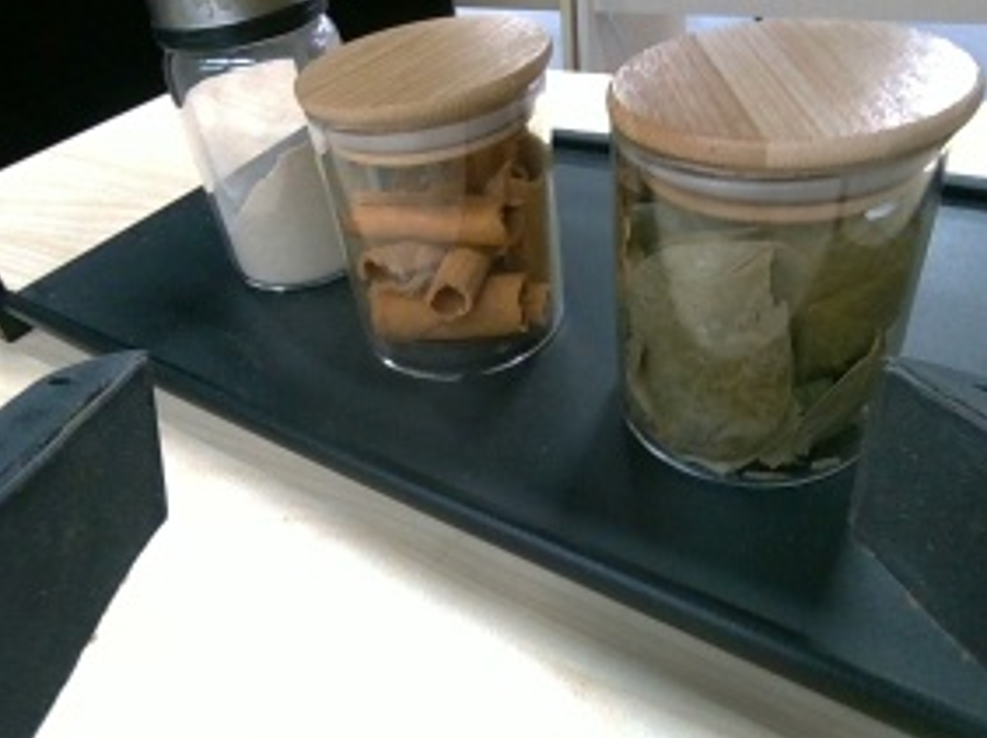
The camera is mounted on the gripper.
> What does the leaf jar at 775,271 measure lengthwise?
0.103 meters
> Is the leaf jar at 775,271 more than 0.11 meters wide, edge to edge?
no
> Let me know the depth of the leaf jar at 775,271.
0.147 meters
